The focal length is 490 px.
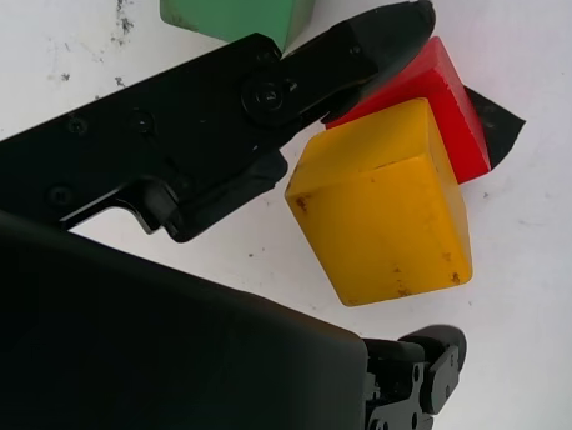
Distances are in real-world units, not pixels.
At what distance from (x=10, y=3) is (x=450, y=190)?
225mm

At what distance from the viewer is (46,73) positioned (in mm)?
261

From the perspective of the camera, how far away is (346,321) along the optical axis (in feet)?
1.03

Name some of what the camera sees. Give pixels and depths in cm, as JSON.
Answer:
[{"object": "red block", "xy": [433, 99], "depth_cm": 17.0}, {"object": "yellow block", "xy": [381, 201], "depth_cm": 14.4}]

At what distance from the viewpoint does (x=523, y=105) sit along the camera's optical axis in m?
0.21

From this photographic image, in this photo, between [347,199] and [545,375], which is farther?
[545,375]

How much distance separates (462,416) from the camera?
341 mm

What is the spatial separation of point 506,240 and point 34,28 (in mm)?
260

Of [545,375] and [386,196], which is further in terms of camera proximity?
[545,375]

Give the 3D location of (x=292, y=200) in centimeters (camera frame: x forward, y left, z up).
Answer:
(15.1, -0.2, 0.4)

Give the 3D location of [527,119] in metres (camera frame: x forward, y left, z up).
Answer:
(0.212, -0.109, 0.043)

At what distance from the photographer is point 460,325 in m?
0.29

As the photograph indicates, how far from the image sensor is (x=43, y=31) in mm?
248

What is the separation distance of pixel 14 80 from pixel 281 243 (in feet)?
0.54

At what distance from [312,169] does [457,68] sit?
0.10m

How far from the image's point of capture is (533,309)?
0.887 feet

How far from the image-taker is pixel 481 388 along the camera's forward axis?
12.58 inches
